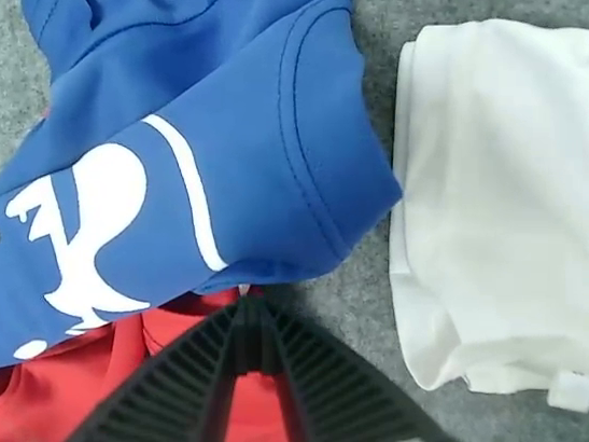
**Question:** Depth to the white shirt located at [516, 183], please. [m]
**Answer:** 0.165m

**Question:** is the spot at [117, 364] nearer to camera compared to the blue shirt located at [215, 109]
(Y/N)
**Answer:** N

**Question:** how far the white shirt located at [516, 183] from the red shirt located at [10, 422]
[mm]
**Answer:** 188mm

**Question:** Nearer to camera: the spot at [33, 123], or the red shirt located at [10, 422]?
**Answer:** the red shirt located at [10, 422]

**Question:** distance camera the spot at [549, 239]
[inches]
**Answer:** 6.5in

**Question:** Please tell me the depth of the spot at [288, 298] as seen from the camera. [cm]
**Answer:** 19.7cm

